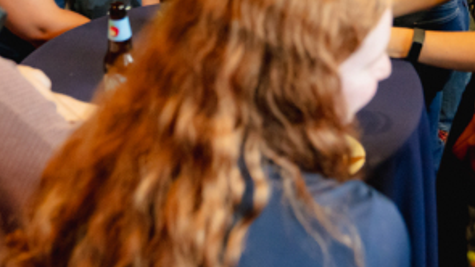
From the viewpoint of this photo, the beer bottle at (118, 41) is 7.5 ft away.
